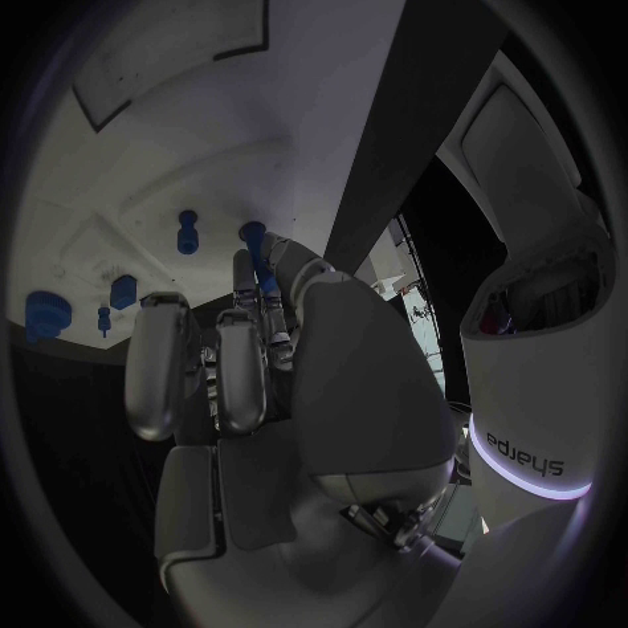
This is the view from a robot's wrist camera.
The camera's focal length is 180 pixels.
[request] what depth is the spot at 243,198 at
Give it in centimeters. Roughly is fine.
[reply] 10
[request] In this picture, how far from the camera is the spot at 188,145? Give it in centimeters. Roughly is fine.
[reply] 6
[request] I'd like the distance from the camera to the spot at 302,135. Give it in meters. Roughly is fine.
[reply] 0.08
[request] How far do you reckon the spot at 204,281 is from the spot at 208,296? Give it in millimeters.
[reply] 37
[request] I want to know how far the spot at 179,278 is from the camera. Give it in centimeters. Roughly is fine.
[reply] 14
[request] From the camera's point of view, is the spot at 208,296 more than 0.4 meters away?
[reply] No
